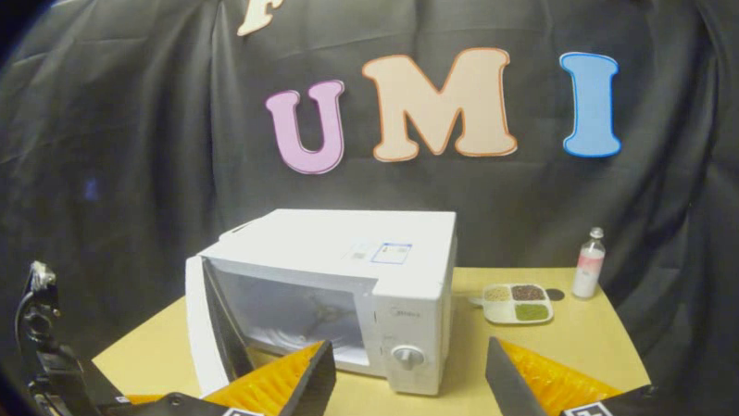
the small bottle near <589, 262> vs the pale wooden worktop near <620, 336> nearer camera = the pale wooden worktop
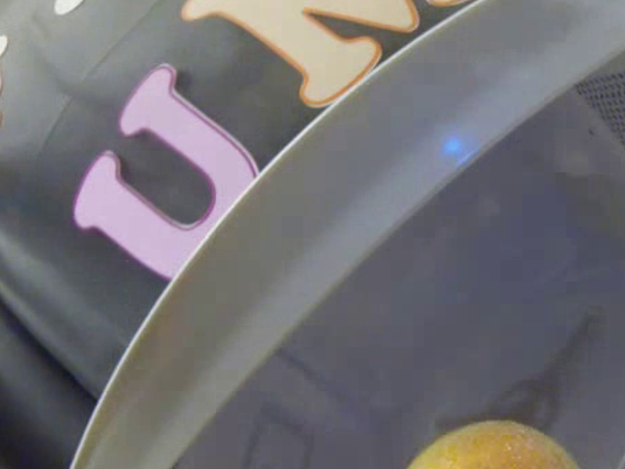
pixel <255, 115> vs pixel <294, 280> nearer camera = pixel <294, 280>
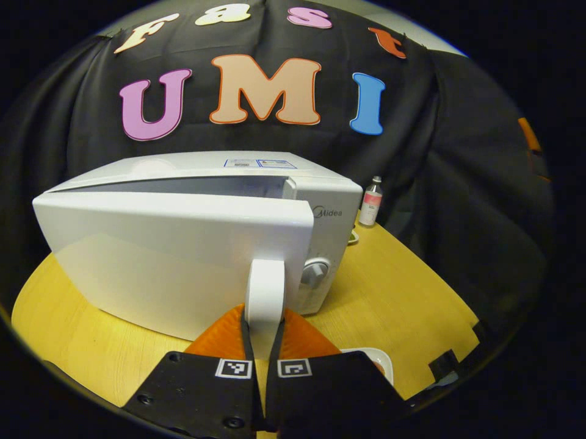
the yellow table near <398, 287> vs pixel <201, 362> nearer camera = pixel <201, 362>
